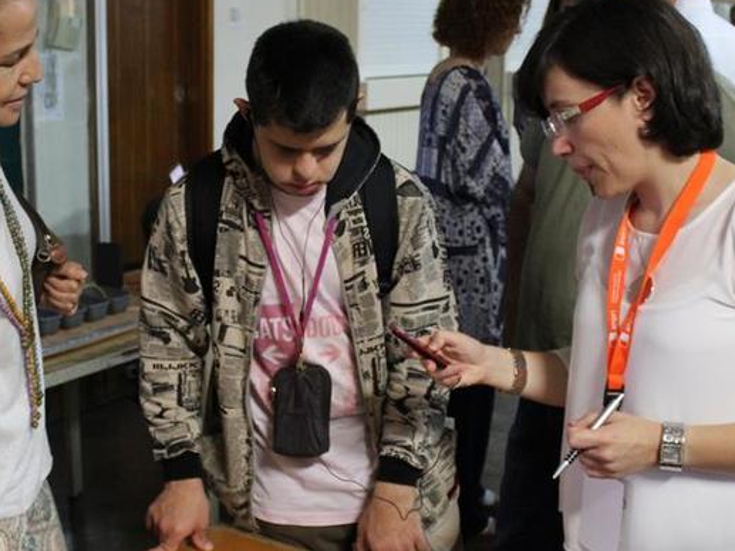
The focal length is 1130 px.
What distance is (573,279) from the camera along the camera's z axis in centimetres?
217

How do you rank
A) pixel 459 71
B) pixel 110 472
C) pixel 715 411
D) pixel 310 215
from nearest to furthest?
pixel 715 411 → pixel 310 215 → pixel 459 71 → pixel 110 472

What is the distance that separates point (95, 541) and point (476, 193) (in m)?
1.58

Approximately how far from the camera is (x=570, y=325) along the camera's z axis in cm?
217

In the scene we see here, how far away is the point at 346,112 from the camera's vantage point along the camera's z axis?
148 cm

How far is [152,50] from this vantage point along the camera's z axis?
4.91 m

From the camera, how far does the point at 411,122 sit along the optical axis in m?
6.74

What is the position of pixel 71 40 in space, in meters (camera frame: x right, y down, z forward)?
(-1.20, -0.95, 4.49)

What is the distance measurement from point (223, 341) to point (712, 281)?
2.21 ft

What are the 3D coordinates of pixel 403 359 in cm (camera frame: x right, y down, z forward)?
(5, 12, 162)

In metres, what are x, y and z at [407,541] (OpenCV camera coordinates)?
(0.06, 0.38, 1.61)

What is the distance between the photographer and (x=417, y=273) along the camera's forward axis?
1.62m

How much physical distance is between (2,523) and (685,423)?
2.78 ft

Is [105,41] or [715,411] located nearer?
[715,411]

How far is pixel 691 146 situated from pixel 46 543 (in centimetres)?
97

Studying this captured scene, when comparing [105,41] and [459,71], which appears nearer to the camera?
[459,71]

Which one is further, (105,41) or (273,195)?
(105,41)

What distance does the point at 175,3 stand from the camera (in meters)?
5.00

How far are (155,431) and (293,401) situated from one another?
215mm

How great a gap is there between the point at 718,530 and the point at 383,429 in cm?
49

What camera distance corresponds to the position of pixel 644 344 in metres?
1.36

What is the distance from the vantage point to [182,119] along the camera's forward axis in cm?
513

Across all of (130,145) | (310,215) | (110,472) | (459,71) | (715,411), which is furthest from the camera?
(130,145)
